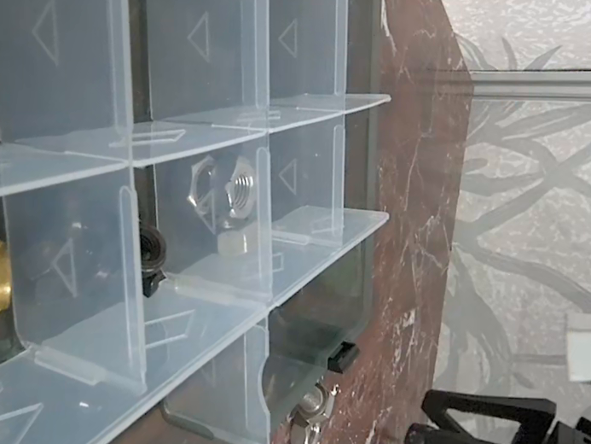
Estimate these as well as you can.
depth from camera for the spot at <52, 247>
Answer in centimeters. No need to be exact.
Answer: About 16 centimeters from the camera.
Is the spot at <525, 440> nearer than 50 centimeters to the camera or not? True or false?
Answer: True.
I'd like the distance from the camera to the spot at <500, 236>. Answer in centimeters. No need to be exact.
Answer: It's roughly 90 centimeters from the lens.
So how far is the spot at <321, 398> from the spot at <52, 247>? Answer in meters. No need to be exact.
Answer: Roughly 0.28 meters.
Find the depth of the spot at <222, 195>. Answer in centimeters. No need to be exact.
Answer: 22 centimeters.
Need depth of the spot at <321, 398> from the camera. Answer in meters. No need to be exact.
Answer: Maybe 0.41 meters.
